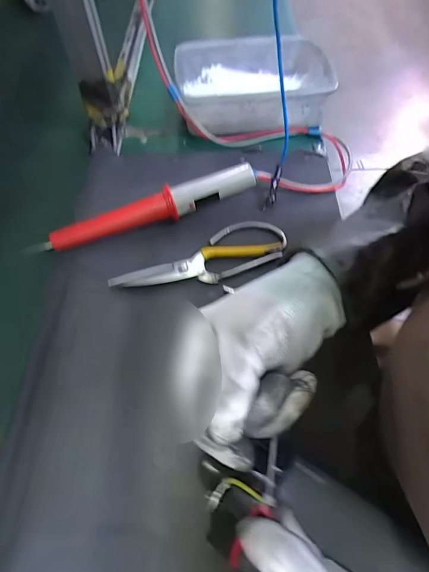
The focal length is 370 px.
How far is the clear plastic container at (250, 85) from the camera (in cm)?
55.6
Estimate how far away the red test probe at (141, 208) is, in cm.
43.5
